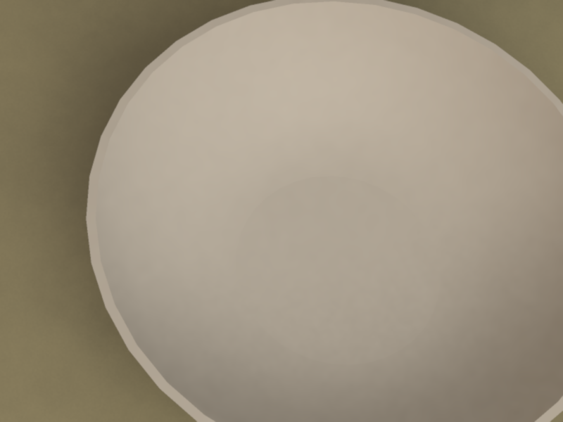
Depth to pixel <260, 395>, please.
42.3cm

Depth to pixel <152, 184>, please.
44.3cm

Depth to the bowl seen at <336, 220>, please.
46.6cm

